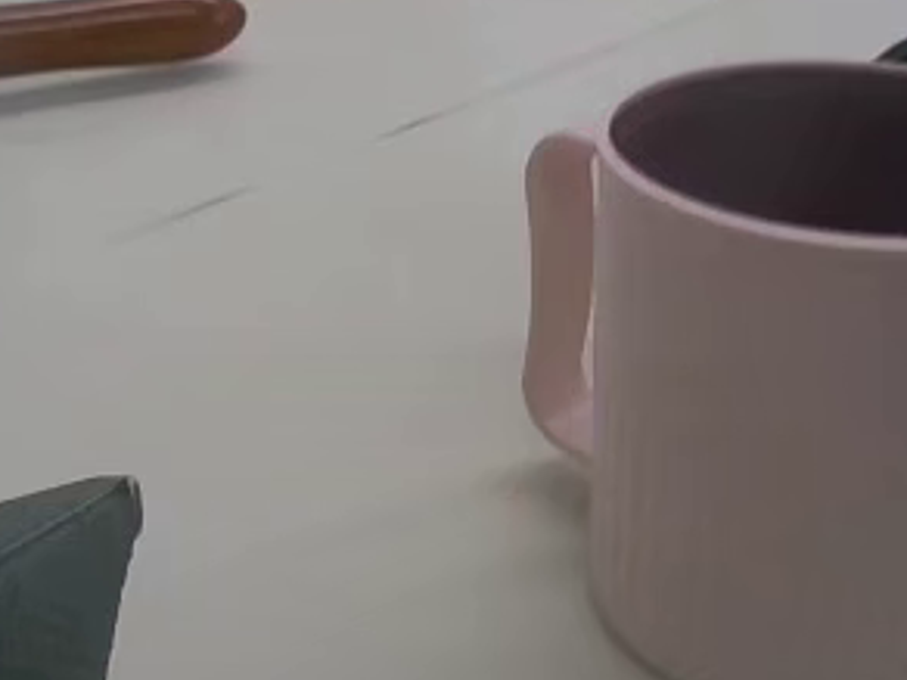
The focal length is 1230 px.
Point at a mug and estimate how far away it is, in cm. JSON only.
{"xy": [843, 420], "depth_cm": 18.1}
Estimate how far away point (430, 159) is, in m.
0.435
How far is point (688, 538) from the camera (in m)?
0.205
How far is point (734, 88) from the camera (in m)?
0.223
